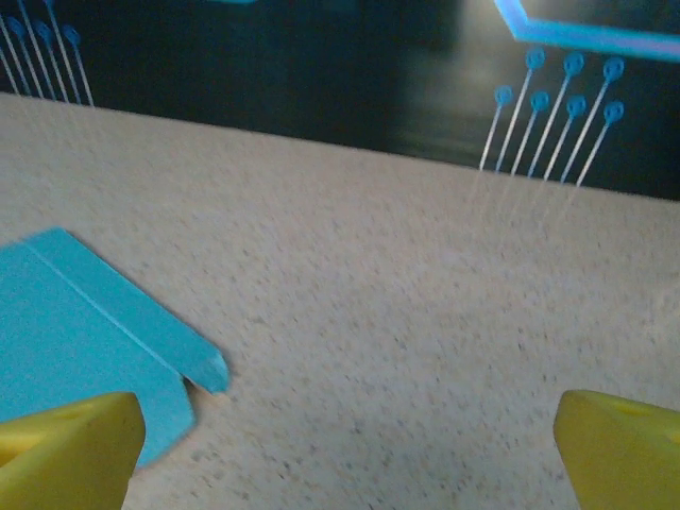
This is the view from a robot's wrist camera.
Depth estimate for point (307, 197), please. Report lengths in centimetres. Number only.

41.5

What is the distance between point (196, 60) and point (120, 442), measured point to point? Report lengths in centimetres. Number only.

48.9

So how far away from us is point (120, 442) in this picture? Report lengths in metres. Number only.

0.086

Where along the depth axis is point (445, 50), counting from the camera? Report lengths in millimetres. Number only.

416

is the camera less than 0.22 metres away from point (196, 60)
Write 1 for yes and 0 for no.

0

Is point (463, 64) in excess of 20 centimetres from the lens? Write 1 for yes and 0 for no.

1

